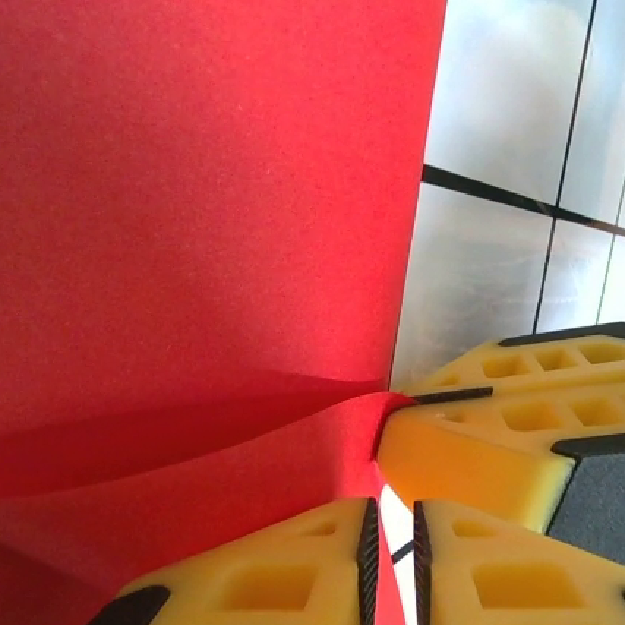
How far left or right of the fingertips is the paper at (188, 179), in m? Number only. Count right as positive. -0.028
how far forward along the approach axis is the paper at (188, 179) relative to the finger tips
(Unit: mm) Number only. 8
